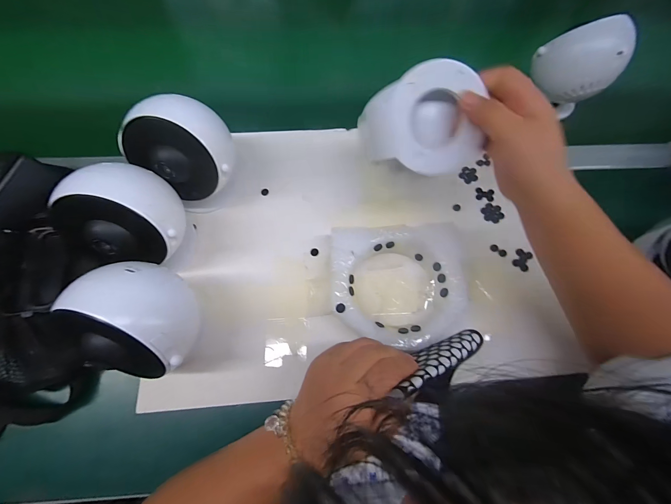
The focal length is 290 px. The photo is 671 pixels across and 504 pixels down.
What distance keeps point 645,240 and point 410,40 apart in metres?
1.030

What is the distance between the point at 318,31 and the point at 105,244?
3.555 ft

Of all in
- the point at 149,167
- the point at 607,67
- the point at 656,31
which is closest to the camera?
the point at 149,167

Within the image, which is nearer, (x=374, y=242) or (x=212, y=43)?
(x=374, y=242)

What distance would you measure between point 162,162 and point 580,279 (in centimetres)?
41.5

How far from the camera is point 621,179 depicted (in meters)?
0.447

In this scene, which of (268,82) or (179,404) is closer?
(179,404)

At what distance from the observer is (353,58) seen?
41.91 inches

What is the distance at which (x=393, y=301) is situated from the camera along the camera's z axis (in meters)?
0.348

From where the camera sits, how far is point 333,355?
0.239 m

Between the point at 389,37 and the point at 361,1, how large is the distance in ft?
0.506

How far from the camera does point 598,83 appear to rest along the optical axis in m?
0.386

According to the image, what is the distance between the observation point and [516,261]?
1.202ft

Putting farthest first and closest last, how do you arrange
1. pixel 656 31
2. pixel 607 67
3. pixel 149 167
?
pixel 656 31 > pixel 607 67 > pixel 149 167

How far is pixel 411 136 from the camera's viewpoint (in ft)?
0.812

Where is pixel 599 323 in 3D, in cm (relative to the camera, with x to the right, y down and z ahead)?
(23.9, 6.5, 26.5)

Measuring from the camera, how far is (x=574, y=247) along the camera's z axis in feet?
0.830

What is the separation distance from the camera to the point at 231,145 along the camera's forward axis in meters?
0.338

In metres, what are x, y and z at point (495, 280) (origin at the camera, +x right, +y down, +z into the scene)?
(0.195, 0.034, 0.357)

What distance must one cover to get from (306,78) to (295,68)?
5.4 cm

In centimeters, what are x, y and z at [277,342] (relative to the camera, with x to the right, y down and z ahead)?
(-6.5, 10.1, 32.6)

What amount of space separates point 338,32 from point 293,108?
0.339m

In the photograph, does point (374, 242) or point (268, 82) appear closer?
point (374, 242)
